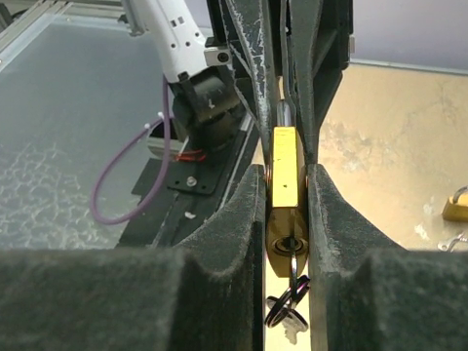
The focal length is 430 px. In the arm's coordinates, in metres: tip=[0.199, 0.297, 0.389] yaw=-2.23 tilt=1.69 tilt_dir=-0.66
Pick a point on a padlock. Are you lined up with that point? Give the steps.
Padlock: at (286, 170)
Going straight down, the gripper lands at: (289, 170)
Error right in the picture: about 0.000 m
Error up in the picture: about -0.019 m
Picture right, in the arm's axes = (cos(yaw), sin(yaw)) = (cos(-2.23), sin(-2.23)) = (-0.612, -0.790)
Picture up, in the arm's axes = (-sin(yaw), cos(yaw)) = (0.790, -0.612)
Move = error right * picture right + error up * picture up = 0.000 * (-0.612, -0.790) + (-0.019) * (0.790, -0.612) = (-0.015, 0.012) m
New position = tip + move = (0.199, 0.297) + (-0.015, 0.012) = (0.184, 0.309) m
Length of the move = sqrt((-0.015)^2 + 0.012^2) = 0.019 m
Lined up (within 0.02 m)? 0.019 < 0.02, so yes
